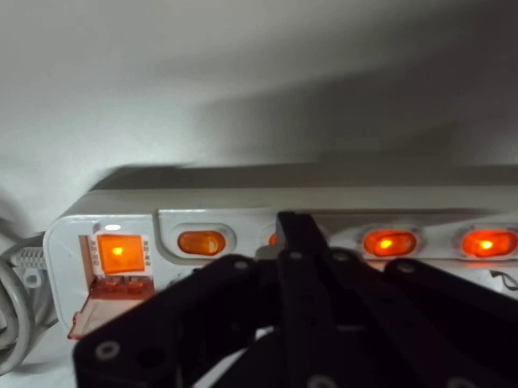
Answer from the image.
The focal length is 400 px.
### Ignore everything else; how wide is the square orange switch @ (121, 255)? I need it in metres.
0.021 metres.

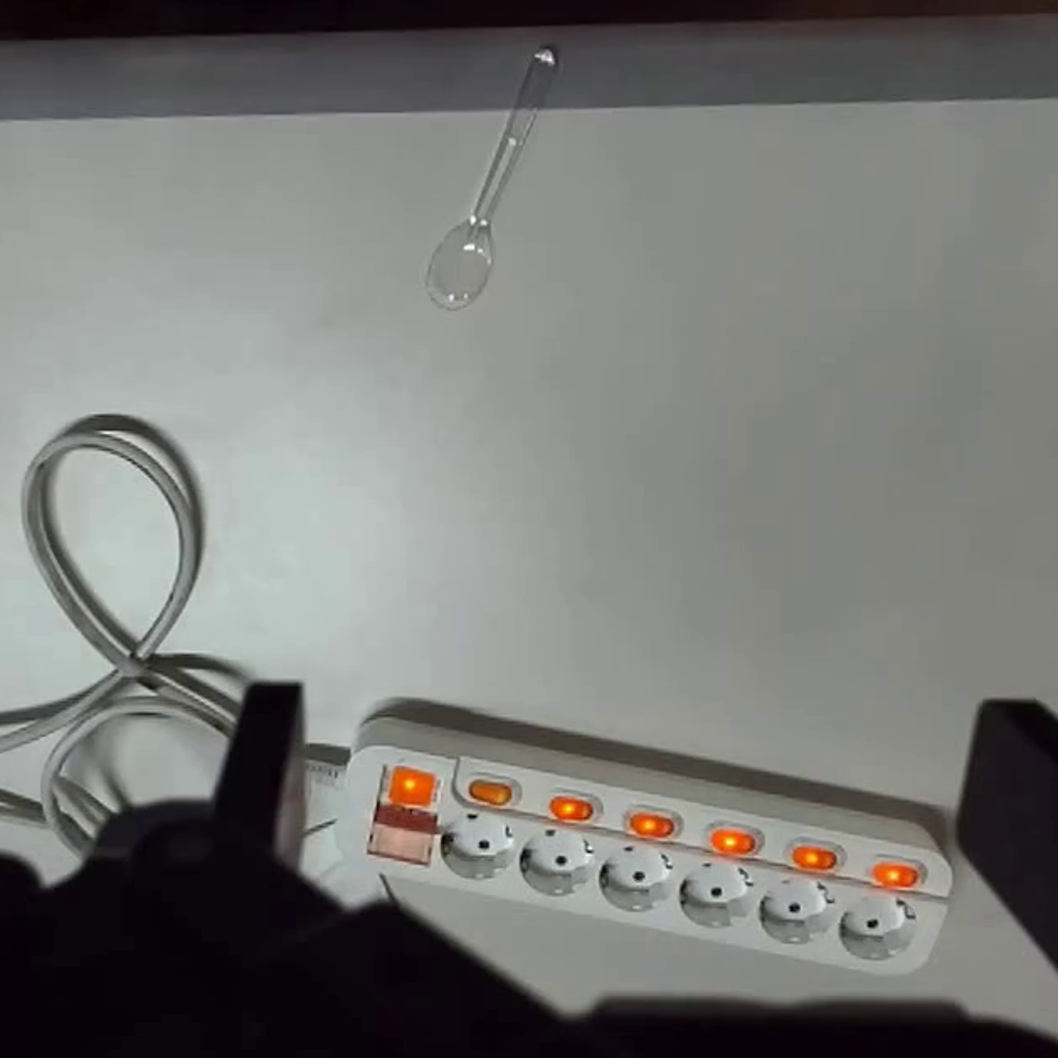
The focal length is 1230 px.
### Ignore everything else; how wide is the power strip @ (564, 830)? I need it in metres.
0.089 metres.

